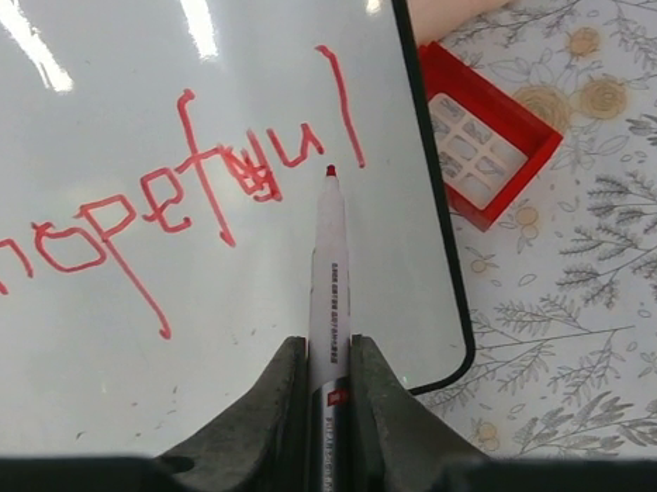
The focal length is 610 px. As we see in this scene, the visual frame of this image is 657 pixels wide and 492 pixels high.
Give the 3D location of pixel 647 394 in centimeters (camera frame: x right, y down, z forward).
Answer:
(18.2, 8.5, 34.0)

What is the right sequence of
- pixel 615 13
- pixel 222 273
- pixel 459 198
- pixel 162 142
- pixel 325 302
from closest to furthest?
1. pixel 325 302
2. pixel 162 142
3. pixel 222 273
4. pixel 459 198
5. pixel 615 13

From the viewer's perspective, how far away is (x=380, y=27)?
0.224 m

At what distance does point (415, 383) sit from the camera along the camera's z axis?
0.329 meters

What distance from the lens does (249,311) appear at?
29.1 cm

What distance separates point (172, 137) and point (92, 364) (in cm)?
13.1

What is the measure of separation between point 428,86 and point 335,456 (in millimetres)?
310

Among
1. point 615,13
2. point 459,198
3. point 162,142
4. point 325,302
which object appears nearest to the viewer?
point 325,302

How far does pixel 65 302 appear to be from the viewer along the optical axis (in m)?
0.279

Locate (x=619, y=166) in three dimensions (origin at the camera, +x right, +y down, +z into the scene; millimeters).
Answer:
(176, -48, 368)

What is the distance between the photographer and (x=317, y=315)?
0.471 ft

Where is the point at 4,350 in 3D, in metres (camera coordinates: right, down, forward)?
(-0.156, 0.051, 0.291)

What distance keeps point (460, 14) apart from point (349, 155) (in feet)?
0.578

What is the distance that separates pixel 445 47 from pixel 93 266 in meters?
0.260

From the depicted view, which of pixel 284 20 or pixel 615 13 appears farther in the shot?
pixel 615 13

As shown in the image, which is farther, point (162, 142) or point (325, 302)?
point (162, 142)

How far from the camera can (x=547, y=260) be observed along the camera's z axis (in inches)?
14.25

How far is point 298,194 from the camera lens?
0.259m

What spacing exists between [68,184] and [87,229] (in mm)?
22

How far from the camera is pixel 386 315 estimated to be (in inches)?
11.83

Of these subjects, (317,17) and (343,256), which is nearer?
(343,256)

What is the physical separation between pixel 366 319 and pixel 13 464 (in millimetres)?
271

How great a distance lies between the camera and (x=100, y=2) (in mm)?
211
